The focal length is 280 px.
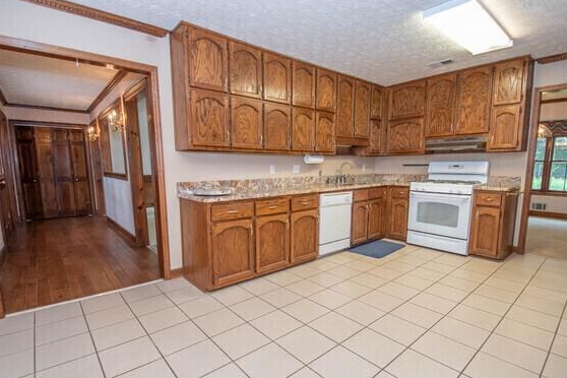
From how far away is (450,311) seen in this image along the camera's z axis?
239cm

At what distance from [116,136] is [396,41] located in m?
4.43

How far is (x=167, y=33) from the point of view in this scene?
2.80 meters

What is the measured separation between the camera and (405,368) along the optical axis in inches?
67.6

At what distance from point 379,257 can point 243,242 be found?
1.94 meters

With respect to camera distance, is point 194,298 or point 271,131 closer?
point 194,298

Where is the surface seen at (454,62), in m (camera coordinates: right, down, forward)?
(2.19, -1.62, 3.70)

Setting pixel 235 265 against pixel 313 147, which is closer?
pixel 235 265

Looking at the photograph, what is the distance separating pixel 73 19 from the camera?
7.71ft

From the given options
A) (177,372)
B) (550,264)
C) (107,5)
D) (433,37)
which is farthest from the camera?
(550,264)

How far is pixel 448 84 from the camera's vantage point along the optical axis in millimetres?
4144

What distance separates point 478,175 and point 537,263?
1.32m

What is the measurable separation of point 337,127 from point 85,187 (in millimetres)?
6251

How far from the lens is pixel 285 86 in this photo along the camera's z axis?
3.44 m

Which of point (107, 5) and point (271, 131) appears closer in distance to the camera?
point (107, 5)

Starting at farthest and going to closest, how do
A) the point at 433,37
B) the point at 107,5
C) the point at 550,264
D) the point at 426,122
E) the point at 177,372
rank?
the point at 426,122 > the point at 550,264 > the point at 433,37 > the point at 107,5 > the point at 177,372

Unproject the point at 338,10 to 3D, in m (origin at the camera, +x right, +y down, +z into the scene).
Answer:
(0.46, -1.50, 2.43)

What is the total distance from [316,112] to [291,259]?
197 centimetres

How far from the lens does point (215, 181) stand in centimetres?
328

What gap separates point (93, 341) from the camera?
194cm

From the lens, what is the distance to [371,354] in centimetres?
184

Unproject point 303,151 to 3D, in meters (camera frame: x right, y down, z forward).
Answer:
(0.26, -0.49, 3.75)

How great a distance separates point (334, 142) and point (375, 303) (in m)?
2.34
